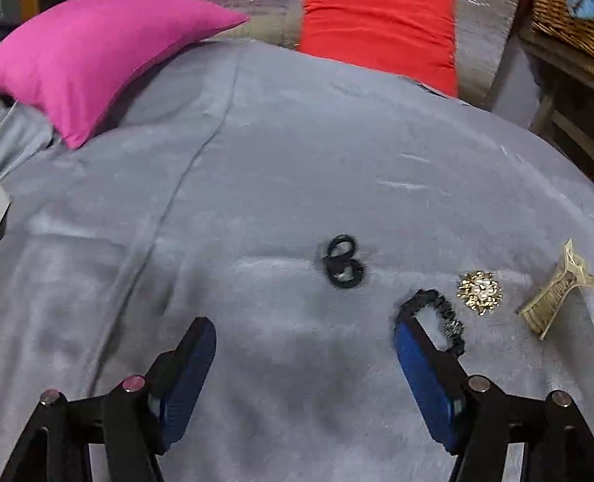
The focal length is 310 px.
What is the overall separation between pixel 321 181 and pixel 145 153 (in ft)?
0.69

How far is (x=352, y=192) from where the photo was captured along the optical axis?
0.963 ft

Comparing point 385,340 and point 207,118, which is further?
point 207,118

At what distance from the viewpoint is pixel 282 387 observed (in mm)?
167

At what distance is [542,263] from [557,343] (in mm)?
94

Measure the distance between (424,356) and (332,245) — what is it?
0.456ft

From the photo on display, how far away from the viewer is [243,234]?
0.25 meters

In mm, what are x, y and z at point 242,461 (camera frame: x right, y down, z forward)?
(-30, 118, 135)

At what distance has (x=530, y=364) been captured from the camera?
16.8 centimetres

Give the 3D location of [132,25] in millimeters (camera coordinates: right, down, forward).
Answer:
(-234, -305, 314)

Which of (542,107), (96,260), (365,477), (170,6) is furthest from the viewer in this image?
(542,107)

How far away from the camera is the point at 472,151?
0.38 m

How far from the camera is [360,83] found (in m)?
0.52

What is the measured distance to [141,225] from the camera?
0.25 metres

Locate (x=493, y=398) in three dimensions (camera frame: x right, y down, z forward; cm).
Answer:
(5.2, 4.2, 6.2)

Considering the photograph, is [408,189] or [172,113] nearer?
[408,189]

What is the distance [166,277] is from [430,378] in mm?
196

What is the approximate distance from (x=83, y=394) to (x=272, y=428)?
0.12 metres

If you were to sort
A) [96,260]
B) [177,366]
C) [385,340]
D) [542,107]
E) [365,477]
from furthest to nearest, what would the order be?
1. [542,107]
2. [96,260]
3. [385,340]
4. [365,477]
5. [177,366]

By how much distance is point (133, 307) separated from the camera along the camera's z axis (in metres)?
0.20

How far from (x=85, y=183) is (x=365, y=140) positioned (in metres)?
0.34

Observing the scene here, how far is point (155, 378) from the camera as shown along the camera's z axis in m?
0.07

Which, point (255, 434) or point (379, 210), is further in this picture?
point (379, 210)
